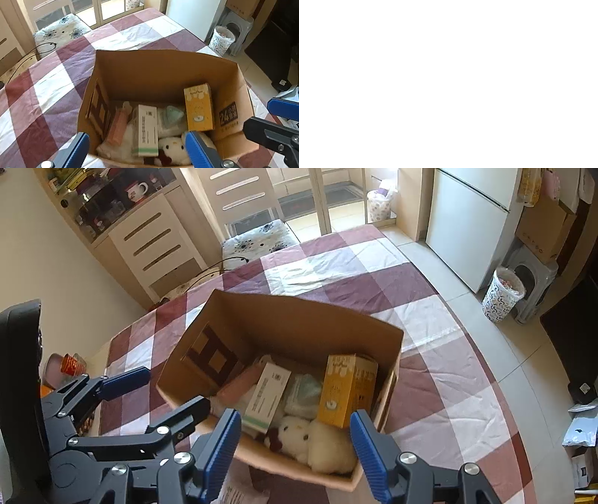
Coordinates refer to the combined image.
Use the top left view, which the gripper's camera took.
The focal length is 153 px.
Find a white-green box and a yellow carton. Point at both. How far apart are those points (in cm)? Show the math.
White-green box: pixel (145, 130), depth ≈ 25.2 cm
Yellow carton: pixel (199, 108), depth ≈ 24.9 cm
Difference in the image plane ≈ 10.0 cm
Depth difference = 25.2 − 24.9 = 0.3 cm
Total distance = √(difference in the image plane² + depth difference²) = √(10.0² + 0.3²) = 10.0 cm
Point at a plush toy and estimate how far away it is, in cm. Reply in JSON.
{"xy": [173, 150], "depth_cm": 25.2}
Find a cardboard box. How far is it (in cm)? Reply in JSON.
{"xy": [166, 73], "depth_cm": 24.6}
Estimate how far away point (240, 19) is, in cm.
115.0
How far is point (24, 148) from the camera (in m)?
0.274
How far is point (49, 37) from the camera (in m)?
0.885
